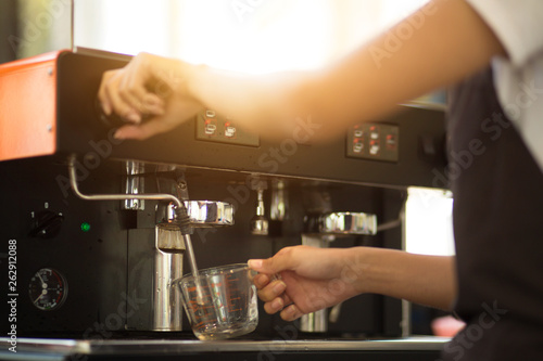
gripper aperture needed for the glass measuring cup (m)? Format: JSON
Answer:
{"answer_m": 0.09}
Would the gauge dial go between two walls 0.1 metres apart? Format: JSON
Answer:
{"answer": true}
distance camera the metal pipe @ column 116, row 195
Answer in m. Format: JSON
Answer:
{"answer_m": 1.26}
